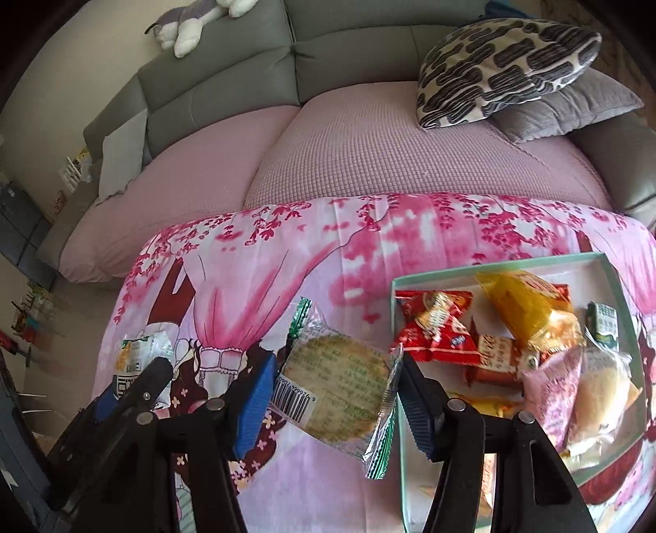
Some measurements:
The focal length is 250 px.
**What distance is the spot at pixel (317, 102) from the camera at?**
58.8 centimetres

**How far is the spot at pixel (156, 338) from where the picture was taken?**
14.9 centimetres

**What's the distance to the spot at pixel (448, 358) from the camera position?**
17.1 centimetres

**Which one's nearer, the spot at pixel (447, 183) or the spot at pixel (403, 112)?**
The spot at pixel (447, 183)

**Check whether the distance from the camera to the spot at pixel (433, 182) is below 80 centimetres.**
Yep

